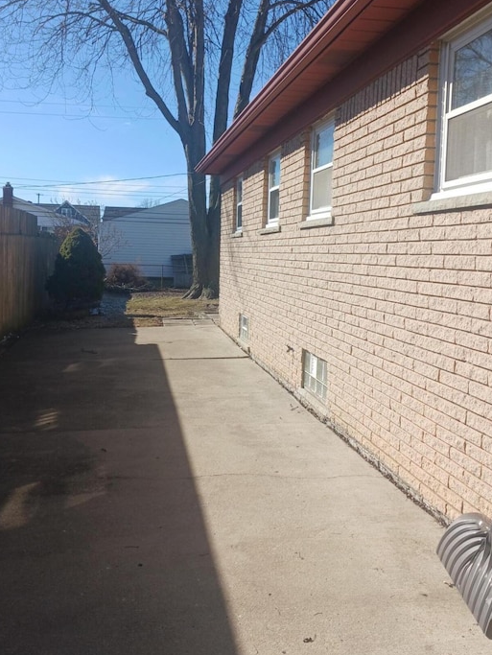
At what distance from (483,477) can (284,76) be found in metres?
4.60

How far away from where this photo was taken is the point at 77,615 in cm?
306

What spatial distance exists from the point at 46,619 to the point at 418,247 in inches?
124

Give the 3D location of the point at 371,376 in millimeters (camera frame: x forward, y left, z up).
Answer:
(5215, -1037, -402)

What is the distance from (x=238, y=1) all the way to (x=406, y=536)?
18.0 m

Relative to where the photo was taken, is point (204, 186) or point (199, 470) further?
point (204, 186)

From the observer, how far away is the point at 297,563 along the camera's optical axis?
3.59 meters

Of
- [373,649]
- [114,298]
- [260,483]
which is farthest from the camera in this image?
[114,298]

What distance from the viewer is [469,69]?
397 cm

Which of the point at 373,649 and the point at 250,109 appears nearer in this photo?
the point at 373,649

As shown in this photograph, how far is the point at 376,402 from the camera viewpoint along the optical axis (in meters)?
5.11

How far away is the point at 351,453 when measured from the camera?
549 cm

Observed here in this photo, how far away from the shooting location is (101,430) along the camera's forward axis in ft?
20.0

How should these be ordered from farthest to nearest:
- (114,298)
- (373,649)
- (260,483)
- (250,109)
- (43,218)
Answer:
(43,218), (114,298), (250,109), (260,483), (373,649)

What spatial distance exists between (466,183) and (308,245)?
3.35 metres

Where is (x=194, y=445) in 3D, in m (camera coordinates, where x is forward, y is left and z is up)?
(5.69, 0.47, -1.06)

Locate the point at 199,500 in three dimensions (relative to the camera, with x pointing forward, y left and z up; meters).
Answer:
(4.47, 0.32, -1.21)

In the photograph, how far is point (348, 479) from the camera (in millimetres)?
4861

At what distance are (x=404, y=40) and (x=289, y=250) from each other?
3622 millimetres

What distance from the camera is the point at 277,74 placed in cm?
670

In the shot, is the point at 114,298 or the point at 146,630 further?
the point at 114,298

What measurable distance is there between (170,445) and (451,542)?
289 cm

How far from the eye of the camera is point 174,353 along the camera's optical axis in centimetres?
1061
